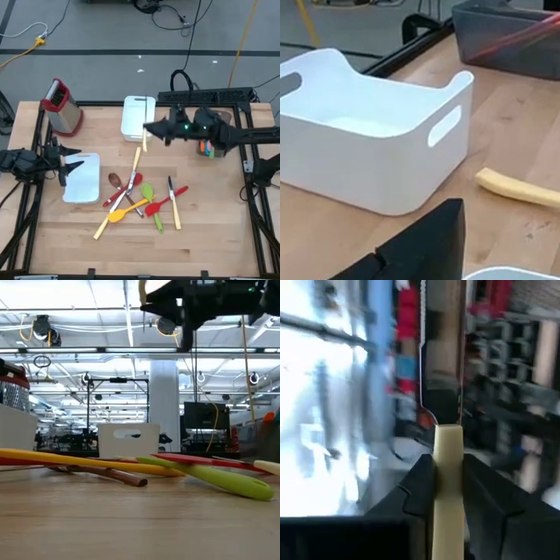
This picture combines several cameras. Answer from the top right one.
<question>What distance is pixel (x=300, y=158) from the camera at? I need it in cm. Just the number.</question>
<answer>35.7</answer>
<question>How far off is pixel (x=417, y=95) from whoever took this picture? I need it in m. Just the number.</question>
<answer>0.421</answer>
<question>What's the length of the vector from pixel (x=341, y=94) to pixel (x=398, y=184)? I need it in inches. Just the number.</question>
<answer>7.1</answer>
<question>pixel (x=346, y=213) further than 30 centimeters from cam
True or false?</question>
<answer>true</answer>
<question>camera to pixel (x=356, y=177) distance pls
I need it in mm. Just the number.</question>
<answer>334</answer>
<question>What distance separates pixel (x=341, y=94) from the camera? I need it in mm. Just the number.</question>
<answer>471</answer>
